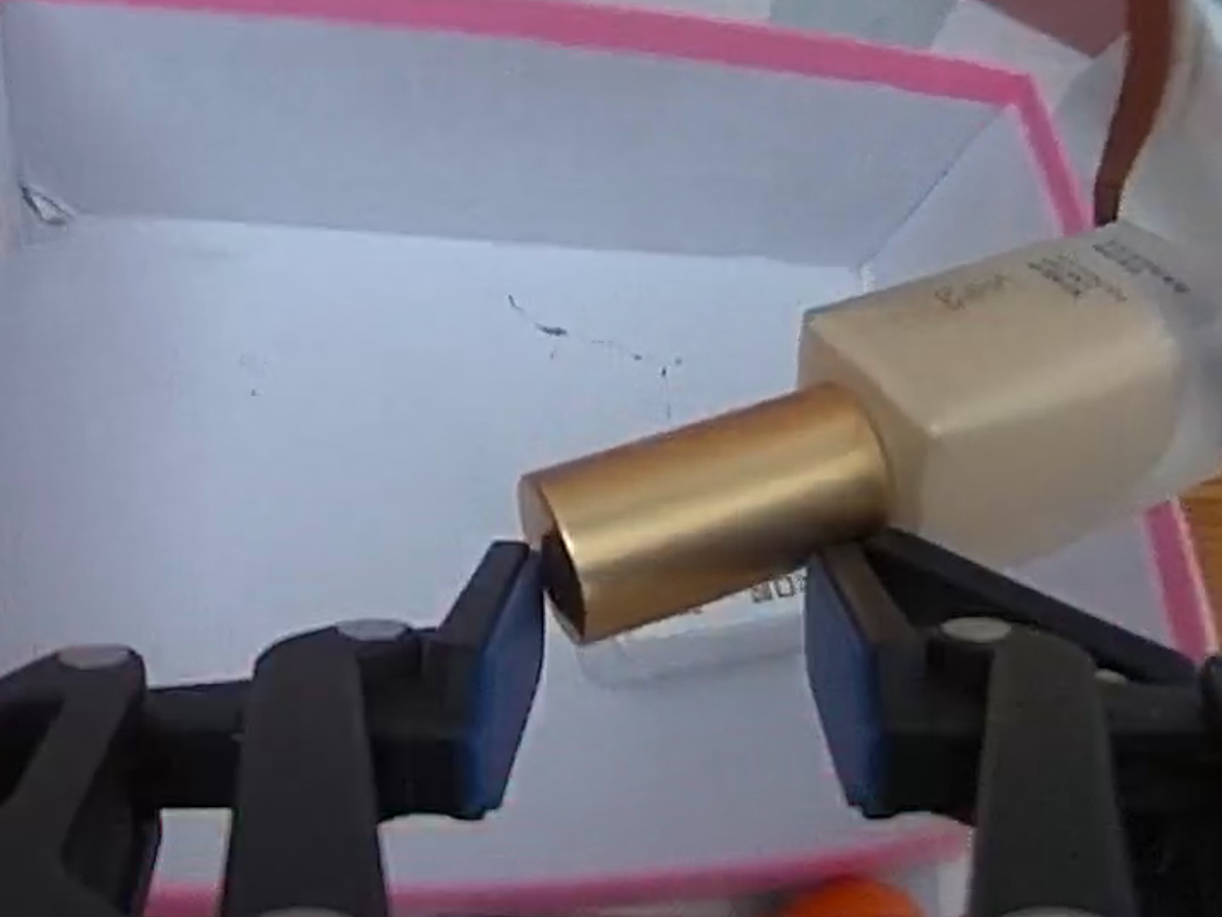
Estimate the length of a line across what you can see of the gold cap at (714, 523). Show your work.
Physical size ≈ 2.1 cm
Endpoints: (682, 427), (737, 589)
Size in pixels = sqrt((737 - 682)^2 + (589 - 427)^2) = 171 px
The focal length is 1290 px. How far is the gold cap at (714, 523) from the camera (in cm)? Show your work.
Distance = focal length * physical size / size in pixels = 1290 * 2.1 / 171 = 15.8 cm
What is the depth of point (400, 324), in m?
0.374
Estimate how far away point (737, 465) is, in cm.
15.7
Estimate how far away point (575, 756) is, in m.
0.326
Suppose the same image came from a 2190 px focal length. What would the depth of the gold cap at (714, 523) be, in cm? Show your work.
Distance = focal length * physical size / size in pixels = 2190 * 2.1 / 171 = 26.9 cm
